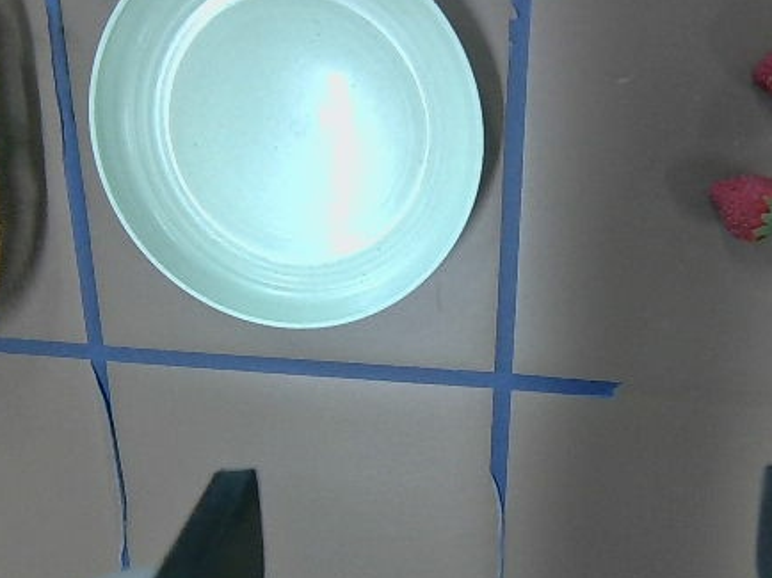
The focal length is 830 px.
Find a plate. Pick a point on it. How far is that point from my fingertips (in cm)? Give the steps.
Where the fingertips would meet: pixel (507, 487), depth ≈ 15.9 cm
Plate: pixel (285, 109), depth ≈ 41.5 cm
Forward = object depth − fingertip depth = 41.5 − 15.9 = 25.6 cm
Right of the fingertips ≈ -9.2 cm
Down from the fingertips ≈ -12.6 cm
Straight-line distance = √(forward² + right² + down²) = √(25.6² + (-9.2)² + (-12.6)²) = 30.0 cm
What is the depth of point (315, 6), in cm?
39.5
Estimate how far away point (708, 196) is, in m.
0.408
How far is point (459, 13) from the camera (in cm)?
39.6
